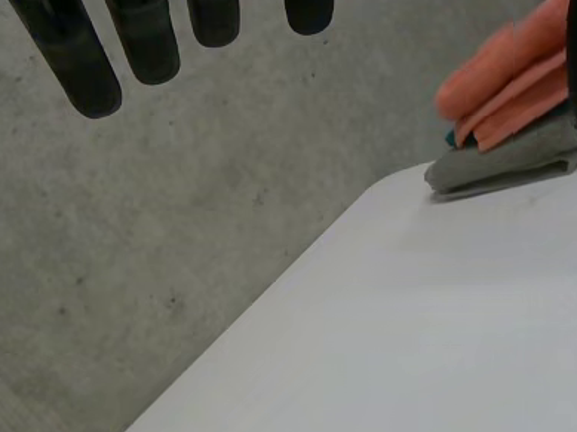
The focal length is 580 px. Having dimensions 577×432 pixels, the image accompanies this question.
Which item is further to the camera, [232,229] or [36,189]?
[232,229]

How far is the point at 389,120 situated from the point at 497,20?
1.789 ft

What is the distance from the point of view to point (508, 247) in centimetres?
52.3

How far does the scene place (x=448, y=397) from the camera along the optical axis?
1.266ft

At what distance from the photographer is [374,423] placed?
0.409 metres

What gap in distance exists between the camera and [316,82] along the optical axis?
0.977 metres

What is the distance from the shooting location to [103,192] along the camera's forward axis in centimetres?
71.7

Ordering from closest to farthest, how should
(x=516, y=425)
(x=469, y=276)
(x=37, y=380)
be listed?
(x=516, y=425)
(x=469, y=276)
(x=37, y=380)

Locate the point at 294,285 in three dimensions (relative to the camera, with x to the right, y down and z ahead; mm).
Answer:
(9, 93, 777)

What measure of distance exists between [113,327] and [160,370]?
8.0 centimetres

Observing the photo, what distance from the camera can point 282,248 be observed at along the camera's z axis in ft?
2.850

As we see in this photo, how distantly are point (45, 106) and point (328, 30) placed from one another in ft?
1.695

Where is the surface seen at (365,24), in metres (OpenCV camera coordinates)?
(0.143, -0.353, 1.082)

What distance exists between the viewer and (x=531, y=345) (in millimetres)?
385

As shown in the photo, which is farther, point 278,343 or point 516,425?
point 278,343

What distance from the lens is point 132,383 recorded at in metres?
0.693

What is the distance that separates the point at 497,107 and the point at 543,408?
15.00 inches

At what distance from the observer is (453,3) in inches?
50.66

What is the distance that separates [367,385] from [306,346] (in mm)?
133

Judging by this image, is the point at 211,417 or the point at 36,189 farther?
the point at 36,189

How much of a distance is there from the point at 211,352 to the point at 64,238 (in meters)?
0.224

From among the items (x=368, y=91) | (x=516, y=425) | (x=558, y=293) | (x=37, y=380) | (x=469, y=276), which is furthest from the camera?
(x=368, y=91)

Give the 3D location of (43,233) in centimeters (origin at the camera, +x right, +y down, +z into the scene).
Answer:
(-27.3, 2.0, 66.6)
